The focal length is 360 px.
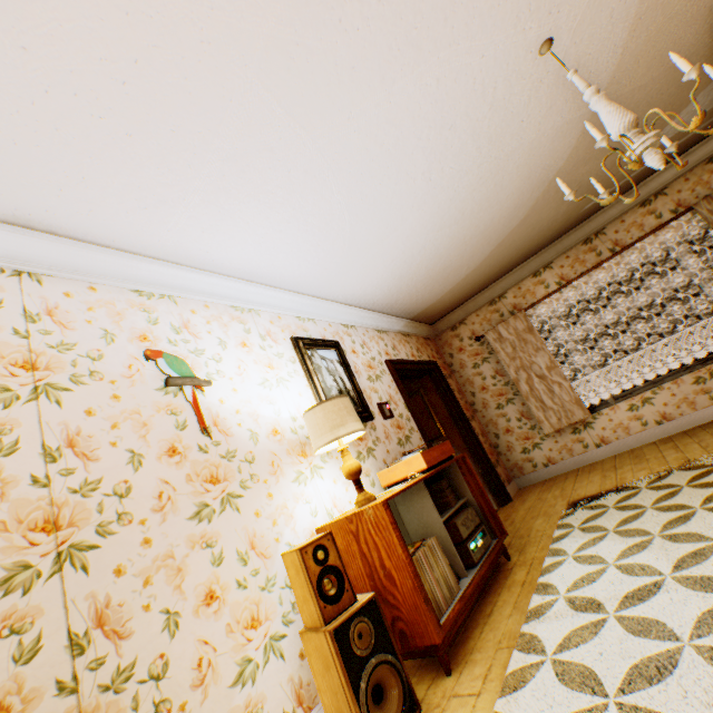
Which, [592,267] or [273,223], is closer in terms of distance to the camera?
[273,223]

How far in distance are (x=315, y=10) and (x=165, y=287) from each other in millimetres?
1961

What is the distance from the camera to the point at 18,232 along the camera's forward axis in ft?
6.68

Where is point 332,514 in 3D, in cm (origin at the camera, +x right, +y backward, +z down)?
(-19, -279, 123)

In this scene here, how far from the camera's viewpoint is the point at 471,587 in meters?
2.44

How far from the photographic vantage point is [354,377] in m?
3.94

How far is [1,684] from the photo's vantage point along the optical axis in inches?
50.1

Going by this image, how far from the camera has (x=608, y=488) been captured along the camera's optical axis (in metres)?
3.86

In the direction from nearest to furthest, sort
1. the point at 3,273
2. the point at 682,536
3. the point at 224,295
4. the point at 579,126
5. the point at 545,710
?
the point at 545,710
the point at 3,273
the point at 682,536
the point at 224,295
the point at 579,126

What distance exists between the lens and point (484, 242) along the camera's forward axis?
15.4ft

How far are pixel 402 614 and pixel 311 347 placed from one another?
94.0 inches

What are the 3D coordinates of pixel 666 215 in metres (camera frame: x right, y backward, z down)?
(4.30, -4.95, -1.95)

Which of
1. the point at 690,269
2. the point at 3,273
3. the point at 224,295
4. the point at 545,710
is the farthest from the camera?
the point at 690,269

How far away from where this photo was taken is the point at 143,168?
207 centimetres

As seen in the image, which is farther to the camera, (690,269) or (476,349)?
(476,349)

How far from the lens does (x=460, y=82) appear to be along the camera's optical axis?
2.44m

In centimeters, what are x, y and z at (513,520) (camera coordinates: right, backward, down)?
(190, -432, 199)

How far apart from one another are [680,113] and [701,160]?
4.35 feet

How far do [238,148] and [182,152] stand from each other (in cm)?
33

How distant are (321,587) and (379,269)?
323 centimetres

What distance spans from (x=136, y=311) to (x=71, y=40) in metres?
1.44

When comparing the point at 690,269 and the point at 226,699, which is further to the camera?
the point at 690,269

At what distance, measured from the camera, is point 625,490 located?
354 cm
